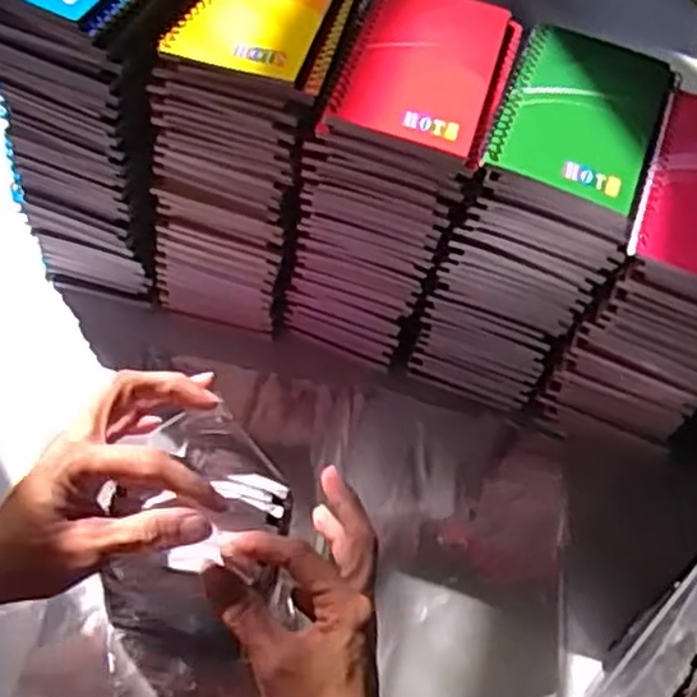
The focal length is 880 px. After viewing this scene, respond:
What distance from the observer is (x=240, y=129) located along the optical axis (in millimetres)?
502

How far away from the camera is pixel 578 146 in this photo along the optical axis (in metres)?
0.473

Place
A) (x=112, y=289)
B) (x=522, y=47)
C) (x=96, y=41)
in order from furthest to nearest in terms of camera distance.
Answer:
(x=112, y=289) → (x=522, y=47) → (x=96, y=41)

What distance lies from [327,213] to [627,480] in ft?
1.001

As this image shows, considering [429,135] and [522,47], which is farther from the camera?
[522,47]

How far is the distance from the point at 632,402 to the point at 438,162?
22.9 cm

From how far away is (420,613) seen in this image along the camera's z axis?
570 millimetres

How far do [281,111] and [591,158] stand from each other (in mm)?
172

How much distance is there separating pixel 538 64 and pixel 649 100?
0.221 ft

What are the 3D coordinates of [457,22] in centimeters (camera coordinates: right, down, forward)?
(6.5, -19.4, 51.5)

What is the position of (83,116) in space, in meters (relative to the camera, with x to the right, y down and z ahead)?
(-0.159, -0.139, 0.517)

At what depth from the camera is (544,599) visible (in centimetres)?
75.0

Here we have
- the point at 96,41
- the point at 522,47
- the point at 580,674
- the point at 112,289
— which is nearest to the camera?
the point at 96,41

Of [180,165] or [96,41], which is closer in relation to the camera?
[96,41]

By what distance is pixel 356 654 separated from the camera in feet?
1.363

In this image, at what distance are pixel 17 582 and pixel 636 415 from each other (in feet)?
1.334

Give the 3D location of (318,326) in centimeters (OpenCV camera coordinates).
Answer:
(-2.2, -1.7, 65.1)

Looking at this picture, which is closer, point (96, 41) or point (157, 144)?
point (96, 41)

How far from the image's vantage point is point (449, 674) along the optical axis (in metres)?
0.558

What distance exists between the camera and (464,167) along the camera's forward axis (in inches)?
18.58

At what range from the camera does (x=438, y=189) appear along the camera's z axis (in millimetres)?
487

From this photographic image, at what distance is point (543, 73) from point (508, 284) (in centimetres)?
12.6

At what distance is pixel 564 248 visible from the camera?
0.498 meters
